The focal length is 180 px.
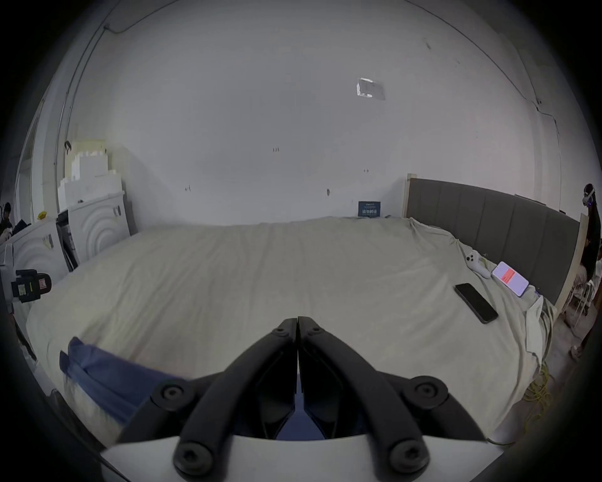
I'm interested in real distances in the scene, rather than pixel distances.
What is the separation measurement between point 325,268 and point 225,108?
115.6 cm

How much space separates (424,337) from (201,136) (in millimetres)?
1436

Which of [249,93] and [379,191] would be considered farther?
[379,191]

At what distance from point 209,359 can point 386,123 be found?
149.5cm

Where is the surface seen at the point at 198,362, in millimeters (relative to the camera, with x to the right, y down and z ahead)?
(-179, 212, 231)

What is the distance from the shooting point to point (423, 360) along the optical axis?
22.4 cm

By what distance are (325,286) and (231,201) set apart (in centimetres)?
91.8

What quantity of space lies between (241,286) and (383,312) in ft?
1.177

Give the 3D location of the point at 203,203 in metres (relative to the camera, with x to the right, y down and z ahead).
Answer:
(-0.670, -0.261, 1.087)

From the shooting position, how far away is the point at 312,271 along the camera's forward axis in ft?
1.723

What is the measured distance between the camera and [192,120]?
87.4 cm

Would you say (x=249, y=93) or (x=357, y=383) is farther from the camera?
(x=249, y=93)

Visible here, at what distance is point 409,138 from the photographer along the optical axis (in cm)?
103.3

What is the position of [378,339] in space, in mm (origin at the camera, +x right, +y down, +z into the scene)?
(150, 188, 291)

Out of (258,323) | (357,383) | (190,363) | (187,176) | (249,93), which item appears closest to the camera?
(357,383)

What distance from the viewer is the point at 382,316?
0.343 metres

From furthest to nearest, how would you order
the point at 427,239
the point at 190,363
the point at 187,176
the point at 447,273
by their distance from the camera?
the point at 187,176, the point at 427,239, the point at 447,273, the point at 190,363

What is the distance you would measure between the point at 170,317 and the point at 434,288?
0.686 meters

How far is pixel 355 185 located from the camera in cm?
113.9

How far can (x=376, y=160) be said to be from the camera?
3.563 ft

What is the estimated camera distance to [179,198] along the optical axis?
105.4 cm

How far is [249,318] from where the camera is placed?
34.7 cm

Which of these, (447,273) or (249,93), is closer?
(447,273)
